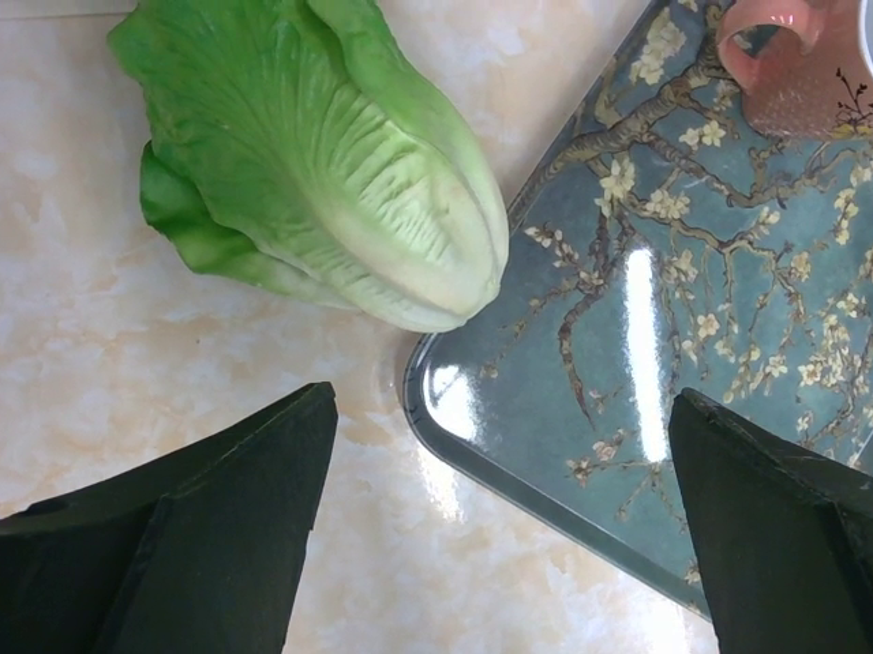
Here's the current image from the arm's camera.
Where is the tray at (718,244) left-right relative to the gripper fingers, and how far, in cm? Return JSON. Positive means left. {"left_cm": -13.3}
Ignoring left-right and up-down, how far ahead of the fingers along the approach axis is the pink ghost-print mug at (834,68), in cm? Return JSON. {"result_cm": 17.6}
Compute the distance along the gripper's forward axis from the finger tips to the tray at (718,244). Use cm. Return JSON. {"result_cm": 18.5}
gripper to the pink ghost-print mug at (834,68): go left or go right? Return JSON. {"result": "right"}
